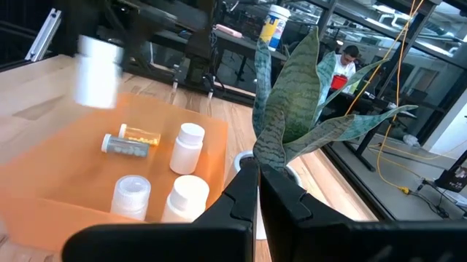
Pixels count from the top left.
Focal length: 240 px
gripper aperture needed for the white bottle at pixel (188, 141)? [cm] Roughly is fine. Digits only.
4
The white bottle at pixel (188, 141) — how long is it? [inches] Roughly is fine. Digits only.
3
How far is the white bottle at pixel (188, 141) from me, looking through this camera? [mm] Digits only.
339
